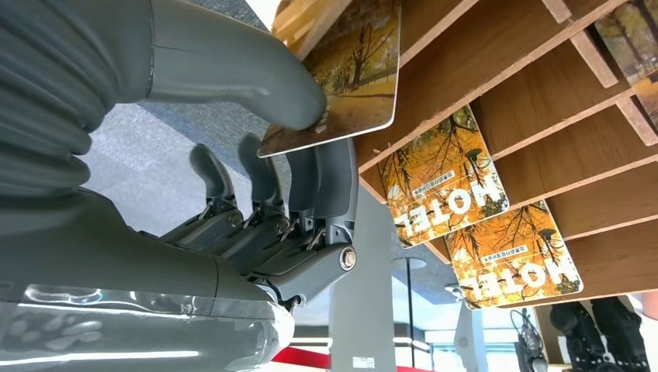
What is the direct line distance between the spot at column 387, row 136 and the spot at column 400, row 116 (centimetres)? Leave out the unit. 1.0
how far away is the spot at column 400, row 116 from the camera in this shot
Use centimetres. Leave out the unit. 15.1
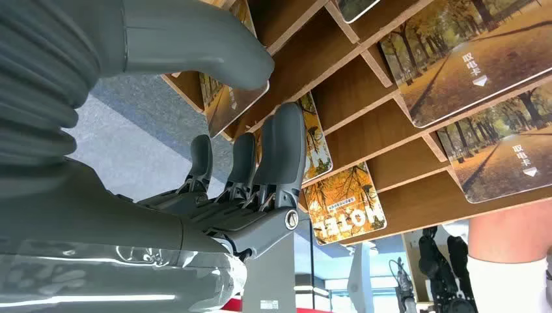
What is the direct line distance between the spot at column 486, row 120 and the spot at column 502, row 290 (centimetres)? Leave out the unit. 47.1
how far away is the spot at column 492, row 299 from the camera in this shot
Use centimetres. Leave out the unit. 46.4
